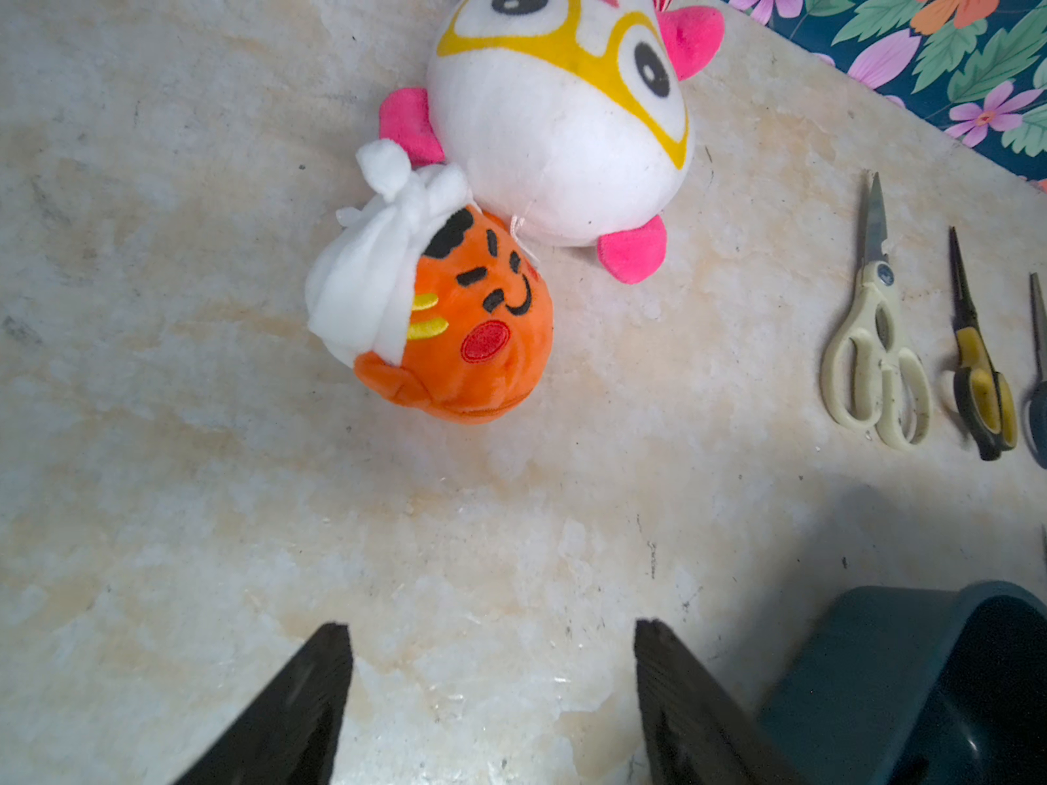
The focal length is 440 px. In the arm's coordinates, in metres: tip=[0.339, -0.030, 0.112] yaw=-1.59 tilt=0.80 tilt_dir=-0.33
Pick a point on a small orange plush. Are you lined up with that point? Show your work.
Small orange plush: at (479, 331)
Going straight down, the gripper lands at: (430, 589)
Gap right in the image: about 0.004 m
Gap up in the image: about 0.085 m
Image right, in the arm's axes = (cos(yaw), sin(yaw)) = (cos(-1.59), sin(-1.59)) = (-0.019, -1.000)
Image up, in the arm's axes = (-sin(yaw), cos(yaw)) = (1.000, -0.019)
Move = gap right * image right + gap up * image up = 0.004 * (-0.019, -1.000) + 0.085 * (1.000, -0.019) = (0.085, -0.006) m
Target = tip + move = (0.339, -0.030) + (0.085, -0.006) = (0.424, -0.036) m
Distance to move = sqrt(0.085^2 + (-0.006)^2) = 0.085 m
Lined up (within 0.02 m)? 0.085 >= 0.02, so no
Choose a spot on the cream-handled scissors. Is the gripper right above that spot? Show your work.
Cream-handled scissors: at (889, 374)
Going straight down, the gripper lands at: (430, 589)
Gap right in the image: about 0.291 m
Gap up in the image: about 0.112 m
Image right, in the arm's axes = (cos(yaw), sin(yaw)) = (cos(-1.59), sin(-1.59)) = (-0.019, -1.000)
Image up, in the arm's axes = (-sin(yaw), cos(yaw)) = (1.000, -0.019)
Move = gap right * image right + gap up * image up = 0.291 * (-0.019, -1.000) + 0.112 * (1.000, -0.019) = (0.106, -0.293) m
Target = tip + move = (0.339, -0.030) + (0.106, -0.293) = (0.445, -0.323) m
Distance to move = sqrt(0.106^2 + (-0.293)^2) = 0.312 m
Lined up (within 0.02 m)? 0.312 >= 0.02, so no
